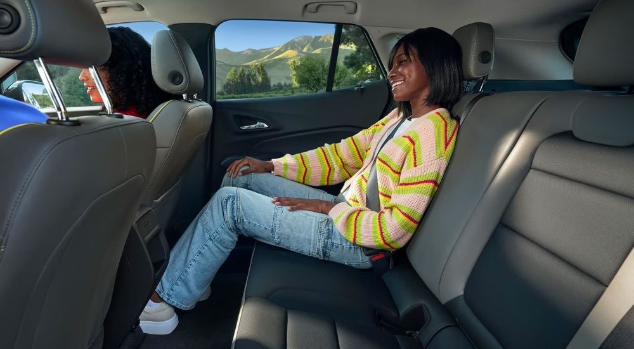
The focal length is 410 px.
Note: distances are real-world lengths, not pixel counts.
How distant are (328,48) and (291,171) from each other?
3.06 feet

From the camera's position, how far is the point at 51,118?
26.9 inches

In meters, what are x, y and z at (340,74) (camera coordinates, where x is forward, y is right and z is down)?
(2.53, 0.14, -0.62)

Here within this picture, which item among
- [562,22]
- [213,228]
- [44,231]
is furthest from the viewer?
[562,22]

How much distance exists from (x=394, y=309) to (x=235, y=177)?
3.23ft

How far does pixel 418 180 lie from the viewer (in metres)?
1.32

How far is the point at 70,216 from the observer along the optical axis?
0.66 metres

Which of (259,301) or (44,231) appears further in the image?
(259,301)

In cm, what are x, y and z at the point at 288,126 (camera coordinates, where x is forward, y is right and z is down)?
(250, -18, -29)

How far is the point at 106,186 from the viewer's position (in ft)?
2.42

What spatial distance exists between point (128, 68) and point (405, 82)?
3.72 feet

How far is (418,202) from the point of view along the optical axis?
4.27ft

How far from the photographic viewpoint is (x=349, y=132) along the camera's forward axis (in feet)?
8.17

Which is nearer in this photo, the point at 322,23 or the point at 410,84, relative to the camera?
the point at 410,84

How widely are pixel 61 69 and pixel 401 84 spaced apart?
1433mm

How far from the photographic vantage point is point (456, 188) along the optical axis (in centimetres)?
123

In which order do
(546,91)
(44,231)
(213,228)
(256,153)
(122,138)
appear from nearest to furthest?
(44,231), (122,138), (546,91), (213,228), (256,153)

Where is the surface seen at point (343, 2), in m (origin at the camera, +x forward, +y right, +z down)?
(2.14, 0.14, -0.90)

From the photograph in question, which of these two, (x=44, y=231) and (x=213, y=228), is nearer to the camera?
(x=44, y=231)

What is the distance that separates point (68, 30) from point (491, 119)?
3.58 feet

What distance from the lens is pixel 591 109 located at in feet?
3.01

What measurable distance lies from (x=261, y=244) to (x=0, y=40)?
1.11 meters

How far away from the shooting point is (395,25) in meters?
2.29
